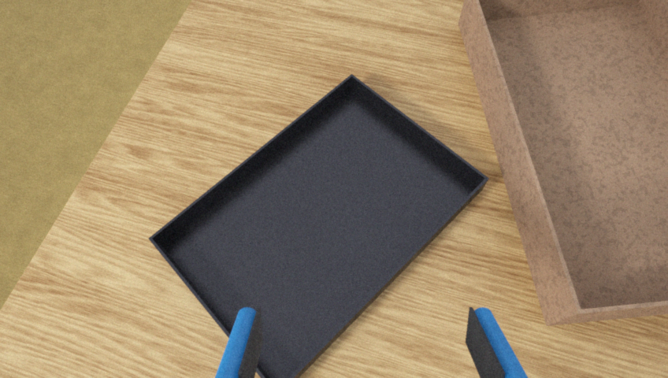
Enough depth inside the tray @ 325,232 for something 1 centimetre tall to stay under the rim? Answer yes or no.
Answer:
Yes
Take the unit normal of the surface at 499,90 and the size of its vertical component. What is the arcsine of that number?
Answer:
Roughly 0°
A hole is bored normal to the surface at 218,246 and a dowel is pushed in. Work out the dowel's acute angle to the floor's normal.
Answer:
Roughly 0°
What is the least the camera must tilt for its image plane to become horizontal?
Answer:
Roughly 26°
